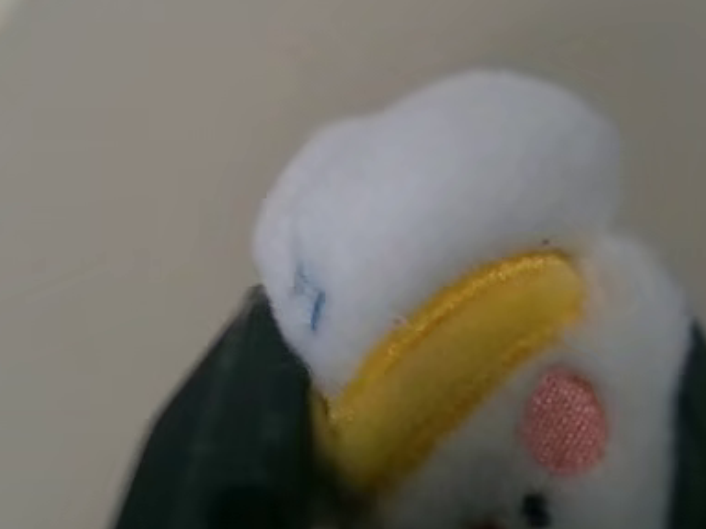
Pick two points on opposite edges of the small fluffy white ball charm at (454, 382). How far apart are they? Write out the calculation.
Real size ≈ 3.9 cm
Opposite edges: (326, 435), (679, 291)
Apparent size = √((679 − 326)² + (435 − 291)²) = 381 px
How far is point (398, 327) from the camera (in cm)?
6.5
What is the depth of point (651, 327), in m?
0.070
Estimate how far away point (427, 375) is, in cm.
6.4
